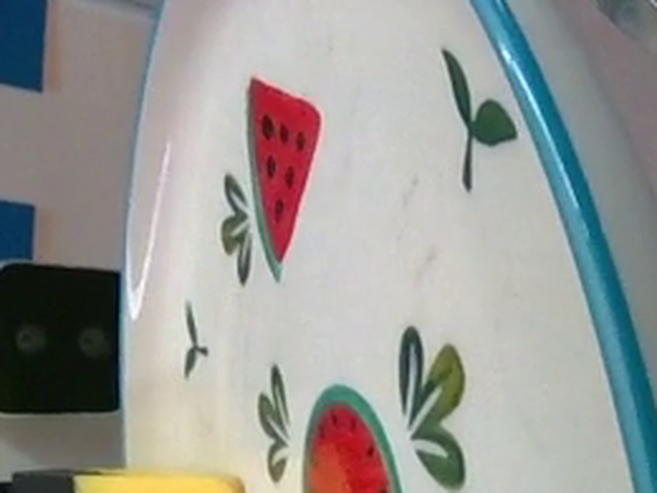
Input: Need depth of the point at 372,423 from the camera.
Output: around 14.1 cm
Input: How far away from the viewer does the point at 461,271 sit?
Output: around 11.1 cm
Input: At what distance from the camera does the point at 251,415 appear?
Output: around 19.6 cm
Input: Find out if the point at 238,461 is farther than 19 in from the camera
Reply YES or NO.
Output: NO
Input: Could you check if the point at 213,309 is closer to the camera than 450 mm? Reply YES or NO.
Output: YES
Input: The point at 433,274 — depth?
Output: around 11.9 cm
